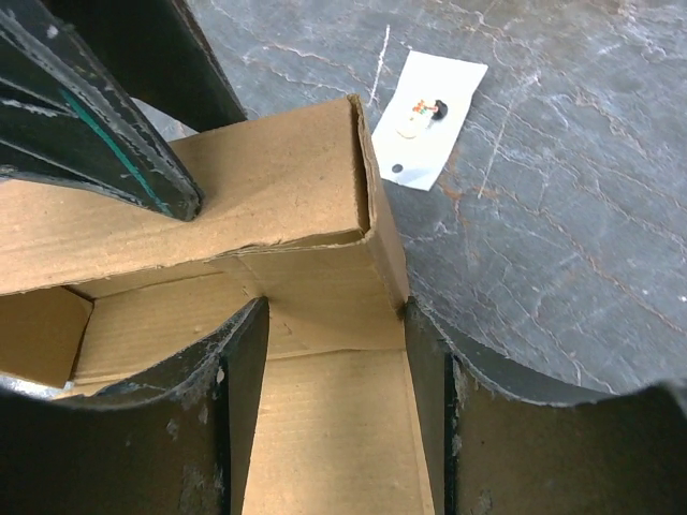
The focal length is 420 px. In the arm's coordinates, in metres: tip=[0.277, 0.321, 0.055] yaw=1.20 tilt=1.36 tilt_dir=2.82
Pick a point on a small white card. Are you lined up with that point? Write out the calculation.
Small white card: at (411, 161)
Where the gripper would land if lowered vertically: (335, 309)
Offset right in the picture ≈ 0.032 m
Offset up in the picture ≈ 0.094 m
Picture right, in the arm's axes = (cos(yaw), sin(yaw)) = (cos(1.20), sin(1.20)) = (0.362, 0.932)
Picture up, in the arm's axes = (-sin(yaw), cos(yaw)) = (-0.932, 0.362)
Move = offset right × picture right + offset up × picture up = 0.032 × (0.362, 0.932) + 0.094 × (-0.932, 0.362) = (-0.076, 0.064) m
Target = tip + move = (0.277, 0.321) + (-0.076, 0.064) = (0.201, 0.385) m
Length of the move = √((-0.076)² + 0.064²) = 0.099 m
Lined up (within 0.02 m)? 0.099 ≥ 0.02, so no
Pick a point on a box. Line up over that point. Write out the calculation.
Box: at (132, 306)
Where the gripper would land if lowered vertically: (335, 309)
Offset right in the picture ≈ -0.117 m
Offset up in the picture ≈ 0.026 m
Picture right, in the arm's axes = (cos(yaw), sin(yaw)) = (cos(1.20), sin(1.20)) = (0.362, 0.932)
Picture up, in the arm's axes = (-sin(yaw), cos(yaw)) = (-0.932, 0.362)
Move = offset right × picture right + offset up × picture up = -0.117 × (0.362, 0.932) + 0.026 × (-0.932, 0.362) = (-0.067, -0.100) m
Target = tip + move = (0.277, 0.321) + (-0.067, -0.100) = (0.210, 0.221) m
Length of the move = √((-0.067)² + (-0.100)²) = 0.120 m
Lined up before the move (within 0.02 m)? 0.120 ≥ 0.02, so no
